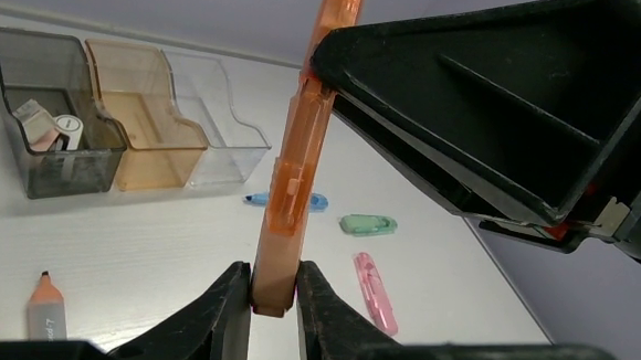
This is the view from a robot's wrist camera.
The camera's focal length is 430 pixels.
From the hand's current position, the orange marker near <45, 317> is to the left.
Counting only the direction the gripper points, the orange marker near <45, 317> is ahead of the jaw tips by 0.062 meters.
